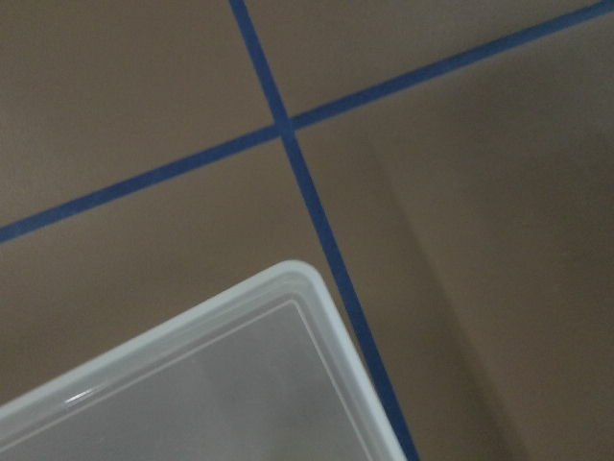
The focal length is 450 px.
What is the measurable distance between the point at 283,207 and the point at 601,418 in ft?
0.85

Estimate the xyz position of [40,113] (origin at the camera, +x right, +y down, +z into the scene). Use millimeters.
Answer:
(-202, -90, 337)

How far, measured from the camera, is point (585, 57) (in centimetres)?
33.8

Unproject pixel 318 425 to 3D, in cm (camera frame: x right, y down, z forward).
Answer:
(0.7, 13.1, 30.2)

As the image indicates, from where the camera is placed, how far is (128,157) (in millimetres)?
335

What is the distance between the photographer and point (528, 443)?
0.30m

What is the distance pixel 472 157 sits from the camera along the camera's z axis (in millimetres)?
328

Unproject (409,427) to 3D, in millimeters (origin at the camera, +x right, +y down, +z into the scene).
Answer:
(69, 132, 302)

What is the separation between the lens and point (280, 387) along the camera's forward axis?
30.7 centimetres

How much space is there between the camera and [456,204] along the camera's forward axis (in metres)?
0.33

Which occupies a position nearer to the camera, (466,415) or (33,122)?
(466,415)

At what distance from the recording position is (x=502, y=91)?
0.33m

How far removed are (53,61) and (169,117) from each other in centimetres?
10.3

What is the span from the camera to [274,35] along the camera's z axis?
0.35 meters

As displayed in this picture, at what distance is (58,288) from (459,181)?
29.7 centimetres

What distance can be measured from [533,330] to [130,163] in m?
0.31

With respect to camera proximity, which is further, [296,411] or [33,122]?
[33,122]

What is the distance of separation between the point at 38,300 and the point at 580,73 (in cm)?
43.0

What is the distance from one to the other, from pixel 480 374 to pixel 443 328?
3.9 cm

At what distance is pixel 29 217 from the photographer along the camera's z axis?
0.32 meters
